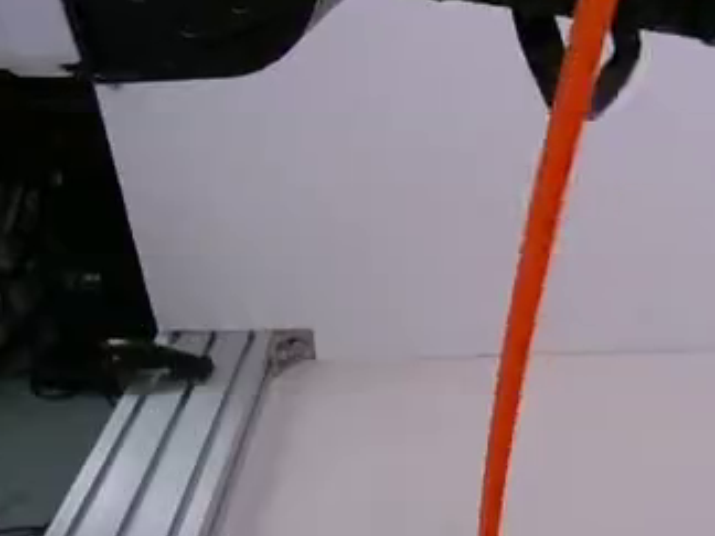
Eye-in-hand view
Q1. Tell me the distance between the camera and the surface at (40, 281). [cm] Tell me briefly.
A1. 213.7cm, roughly.

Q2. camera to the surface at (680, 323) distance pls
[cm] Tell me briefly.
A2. It's roughly 83.9cm from the lens.

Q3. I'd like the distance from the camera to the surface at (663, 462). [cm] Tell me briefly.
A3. It's 71.8cm away.

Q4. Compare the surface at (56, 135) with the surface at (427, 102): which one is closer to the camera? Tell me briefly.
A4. The surface at (427, 102) is nearer.

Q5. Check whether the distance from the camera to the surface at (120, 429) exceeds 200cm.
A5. no

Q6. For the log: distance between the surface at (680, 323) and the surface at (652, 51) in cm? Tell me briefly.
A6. Around 27.8cm, point to point.

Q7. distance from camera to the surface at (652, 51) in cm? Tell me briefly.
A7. Maybe 71.7cm.

